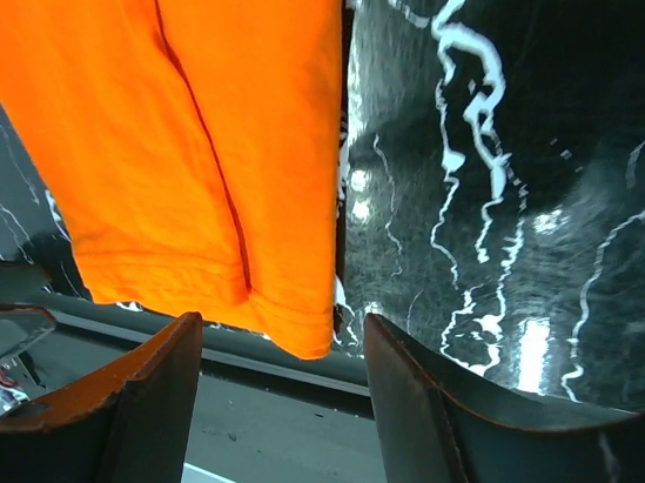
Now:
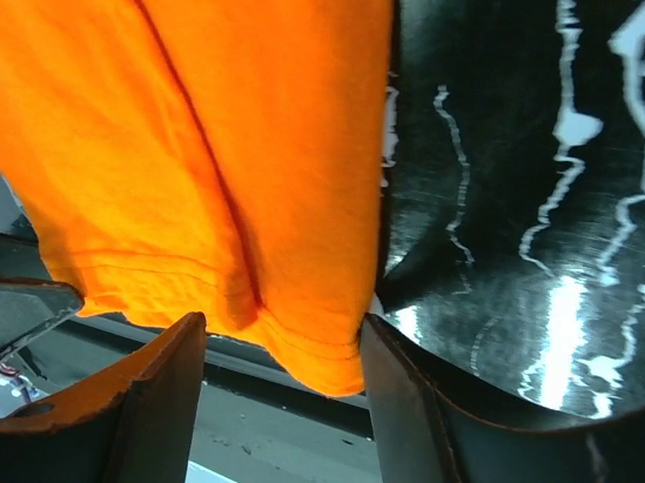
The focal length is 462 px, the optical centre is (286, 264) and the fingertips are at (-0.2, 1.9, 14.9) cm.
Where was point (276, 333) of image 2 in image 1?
[263, 308]
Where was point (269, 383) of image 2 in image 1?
[254, 372]
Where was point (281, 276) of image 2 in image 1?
[269, 262]
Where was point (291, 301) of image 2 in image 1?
[277, 280]
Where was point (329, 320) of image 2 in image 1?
[304, 293]
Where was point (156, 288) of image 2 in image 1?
[167, 281]
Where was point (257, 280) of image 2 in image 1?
[249, 270]
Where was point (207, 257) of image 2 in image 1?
[212, 253]
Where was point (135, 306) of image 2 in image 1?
[148, 297]
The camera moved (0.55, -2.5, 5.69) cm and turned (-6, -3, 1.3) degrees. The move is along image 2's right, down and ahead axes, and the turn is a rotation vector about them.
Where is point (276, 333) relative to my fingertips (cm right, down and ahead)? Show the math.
In image 1: (263, 308)
Lens distortion: small
Corrected for the turn = (263, 308) rotated by (6, 3, -1.3) degrees = (288, 260)
Parallax in y = 260 - 333 = -73 px
Pixels from centre = 260 - 264 = -4 px
Depth = (focal length * move down - pixels from centre * move ahead) / parallax = (462 * (-2.5) - (-4) * 5.69) / (-73) = (-1155 - (-22.76)) / (-73) = -1132.24 / (-73) = 15.5 cm
Right of the camera = (x - centre x) * depth / focal length = (276 - 286) * 15.5 / 462 = -0.3 cm
Down from the camera = (y - centre y) * depth / focal length = (333 - 264) * 15.5 / 462 = 2.3 cm
From the fingertips = (right, down, depth) - fingertips = (-0.3, 2.3, 15.5) - (-0.2, 1.9, 14.9) = (-0.1, 0.4, 0.6) cm
Would closing now pinch that exact spot? yes
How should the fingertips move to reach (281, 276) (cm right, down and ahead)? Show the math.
In image 1: (269, 262)
Lens distortion: small
Corrected for the turn = (269, 262) rotated by (6, 3, -1.3) degrees = (293, 214)
Parallax in y = 214 - 276 = -62 px
Pixels from centre = 214 - 264 = -50 px
Depth = (focal length * move down - pixels from centre * move ahead) / parallax = (462 * (-2.5) - (-50) * 5.69) / (-62) = (-1155 - (-284.5)) / (-62) = -870.5 / (-62) = 14.0 cm
Right of the camera = (x - centre x) * depth / focal length = (281 - 286) * 14.0 / 462 = -0.2 cm
Down from the camera = (y - centre y) * depth / focal length = (276 - 264) * 14.0 / 462 = 0.4 cm
From the fingertips = (right, down, depth) - fingertips = (-0.2, 0.4, 14.0) - (-0.2, 1.9, 14.9) = (0.0, -1.5, -0.9) cm
Would closing now pinch that exact spot? maybe
